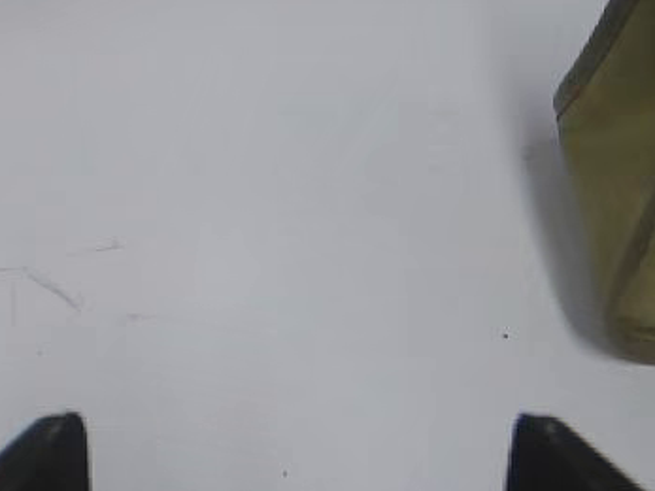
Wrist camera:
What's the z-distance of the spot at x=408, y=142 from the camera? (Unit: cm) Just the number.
47.6
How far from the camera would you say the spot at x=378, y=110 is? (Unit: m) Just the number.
0.492
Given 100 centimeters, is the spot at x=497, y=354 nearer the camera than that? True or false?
True.
